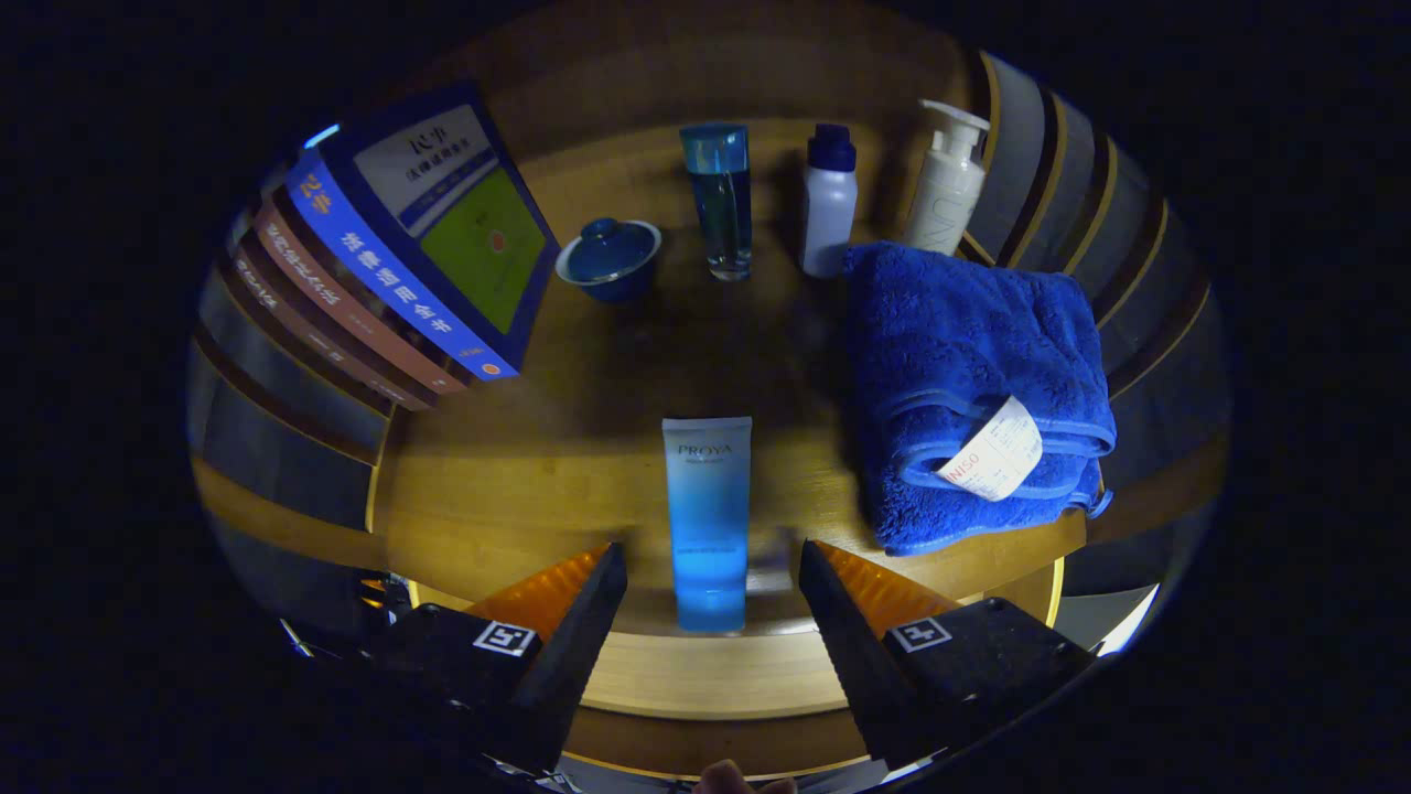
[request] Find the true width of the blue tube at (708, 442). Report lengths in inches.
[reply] 1.4
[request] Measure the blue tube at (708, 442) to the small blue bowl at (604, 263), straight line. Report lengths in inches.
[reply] 6.0
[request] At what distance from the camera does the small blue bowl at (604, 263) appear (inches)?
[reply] 8.5
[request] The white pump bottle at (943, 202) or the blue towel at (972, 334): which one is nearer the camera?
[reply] blue towel
